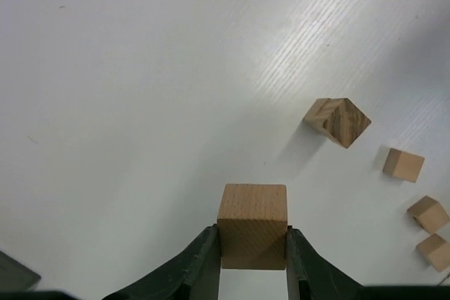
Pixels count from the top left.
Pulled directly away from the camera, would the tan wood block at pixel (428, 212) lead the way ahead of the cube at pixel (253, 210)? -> yes
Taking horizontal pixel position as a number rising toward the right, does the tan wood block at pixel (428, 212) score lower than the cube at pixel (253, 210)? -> no
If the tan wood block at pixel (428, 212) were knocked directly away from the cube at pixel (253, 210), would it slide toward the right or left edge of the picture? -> right
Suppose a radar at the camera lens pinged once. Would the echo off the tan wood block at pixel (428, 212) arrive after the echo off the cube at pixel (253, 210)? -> yes
